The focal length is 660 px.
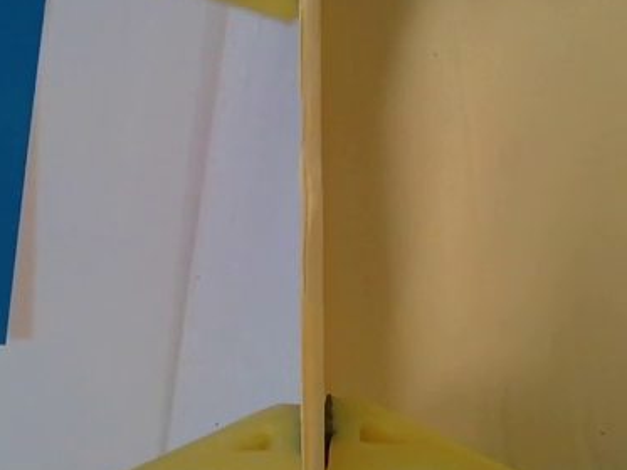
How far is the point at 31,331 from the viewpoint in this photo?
476 mm

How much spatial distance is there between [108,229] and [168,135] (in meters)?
0.083

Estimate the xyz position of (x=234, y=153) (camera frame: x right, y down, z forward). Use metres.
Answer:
(-0.054, -0.056, 0.449)

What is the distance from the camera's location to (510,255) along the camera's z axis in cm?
15.1

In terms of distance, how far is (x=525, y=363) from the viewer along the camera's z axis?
146mm

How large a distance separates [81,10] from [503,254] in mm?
395

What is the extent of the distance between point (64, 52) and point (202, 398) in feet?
0.852

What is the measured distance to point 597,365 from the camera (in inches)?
5.76

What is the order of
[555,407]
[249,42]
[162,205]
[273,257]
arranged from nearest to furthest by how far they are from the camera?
[555,407] → [273,257] → [249,42] → [162,205]

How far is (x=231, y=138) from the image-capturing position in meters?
0.454

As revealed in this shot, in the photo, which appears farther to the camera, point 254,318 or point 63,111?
point 63,111

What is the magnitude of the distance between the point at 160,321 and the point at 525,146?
40.6 centimetres

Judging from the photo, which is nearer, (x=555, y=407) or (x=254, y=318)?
(x=555, y=407)

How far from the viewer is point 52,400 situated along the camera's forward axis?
492mm

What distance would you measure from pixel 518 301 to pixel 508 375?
1.6 cm

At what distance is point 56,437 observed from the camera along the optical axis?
499mm

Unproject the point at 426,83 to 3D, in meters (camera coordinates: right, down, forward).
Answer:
(0.028, -0.038, 0.162)

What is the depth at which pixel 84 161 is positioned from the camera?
46.9cm

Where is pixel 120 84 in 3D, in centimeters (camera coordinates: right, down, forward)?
(-13.9, -10.9, 46.9)

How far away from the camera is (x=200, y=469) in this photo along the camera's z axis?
0.074 metres

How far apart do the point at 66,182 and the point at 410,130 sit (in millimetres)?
367

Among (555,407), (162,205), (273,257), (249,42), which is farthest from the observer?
(162,205)

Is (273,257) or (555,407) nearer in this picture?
(555,407)
